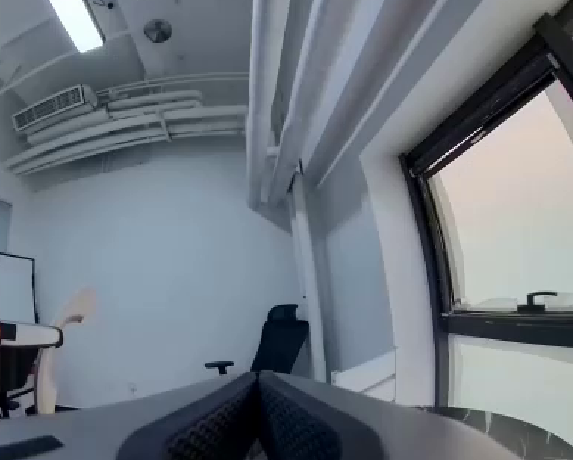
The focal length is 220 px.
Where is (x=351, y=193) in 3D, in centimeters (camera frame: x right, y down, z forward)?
(38.6, -22.0, 133.6)

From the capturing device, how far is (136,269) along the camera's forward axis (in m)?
1.867

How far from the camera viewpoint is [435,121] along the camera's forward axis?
949 millimetres

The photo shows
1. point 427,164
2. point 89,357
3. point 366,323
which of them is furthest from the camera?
point 89,357

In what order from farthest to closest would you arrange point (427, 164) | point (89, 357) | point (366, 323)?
point (89, 357)
point (366, 323)
point (427, 164)

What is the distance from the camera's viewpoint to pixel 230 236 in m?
2.117

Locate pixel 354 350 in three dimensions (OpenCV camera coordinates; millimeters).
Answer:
(469, 781, 1325)

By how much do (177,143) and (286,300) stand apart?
2.097 meters

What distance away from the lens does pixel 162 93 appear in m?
1.894

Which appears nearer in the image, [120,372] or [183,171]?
[120,372]

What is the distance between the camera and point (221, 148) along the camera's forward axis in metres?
2.407

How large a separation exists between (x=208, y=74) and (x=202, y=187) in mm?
1130

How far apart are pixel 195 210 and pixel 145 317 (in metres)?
1.171

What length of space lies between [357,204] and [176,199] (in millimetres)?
1770

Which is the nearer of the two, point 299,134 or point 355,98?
point 355,98

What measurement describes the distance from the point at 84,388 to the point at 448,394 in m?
3.093

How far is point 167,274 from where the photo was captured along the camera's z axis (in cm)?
190.2

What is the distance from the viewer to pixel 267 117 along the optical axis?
1.118 meters

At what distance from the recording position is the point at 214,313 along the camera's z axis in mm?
1864

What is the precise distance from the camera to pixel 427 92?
761 mm

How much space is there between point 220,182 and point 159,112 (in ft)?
2.928

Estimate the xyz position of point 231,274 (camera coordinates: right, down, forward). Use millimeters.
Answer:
(-508, 414, 2003)
